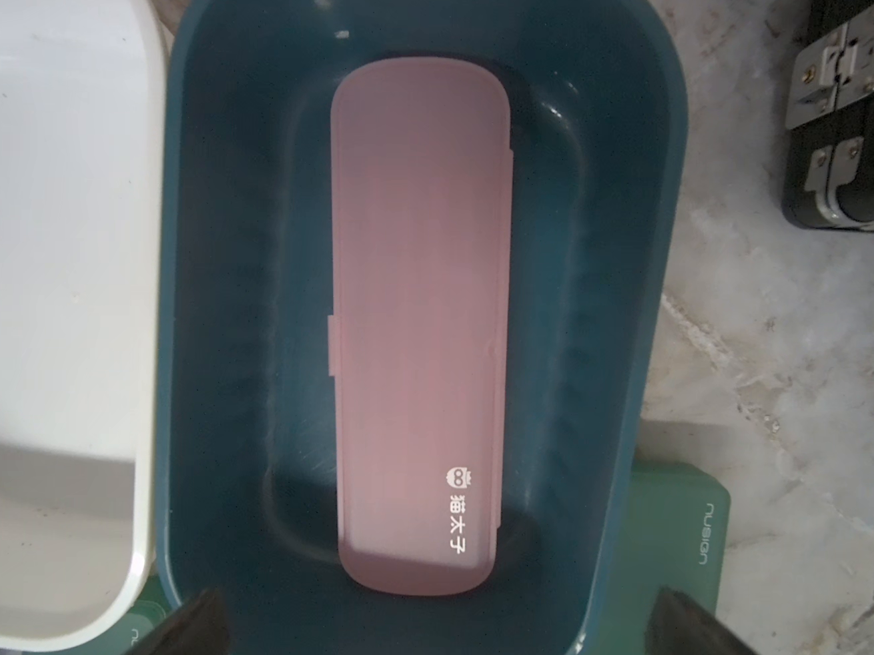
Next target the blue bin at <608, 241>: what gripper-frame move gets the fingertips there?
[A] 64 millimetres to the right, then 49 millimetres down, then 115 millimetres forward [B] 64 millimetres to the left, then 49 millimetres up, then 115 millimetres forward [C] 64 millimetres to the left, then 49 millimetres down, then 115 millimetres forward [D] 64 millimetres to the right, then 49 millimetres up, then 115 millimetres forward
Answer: D
